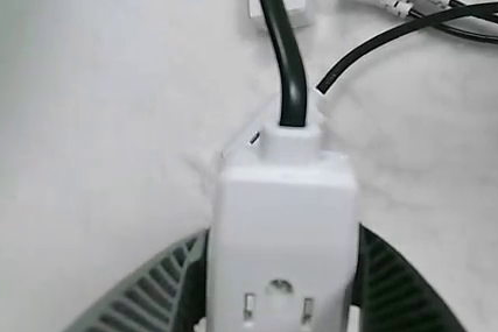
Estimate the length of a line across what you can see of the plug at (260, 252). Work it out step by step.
Actual span ≈ 3.1 cm
Edge pixels: (208, 250), (357, 258)
Span in the image = √((357 - 208)² + (258 - 250)²) = 149 px
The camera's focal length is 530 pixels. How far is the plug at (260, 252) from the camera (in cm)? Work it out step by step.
Distance from the camera = focal length · actual span / span in the image = 530 · 3.1 / 149 = 11.0 cm
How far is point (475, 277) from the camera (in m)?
0.23
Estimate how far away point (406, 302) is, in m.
0.10
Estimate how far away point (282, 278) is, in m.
0.11
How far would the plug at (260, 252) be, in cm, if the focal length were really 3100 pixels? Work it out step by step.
Distance from the camera = focal length · actual span / span in the image = 3100 · 3.1 / 149 = 64.5 cm
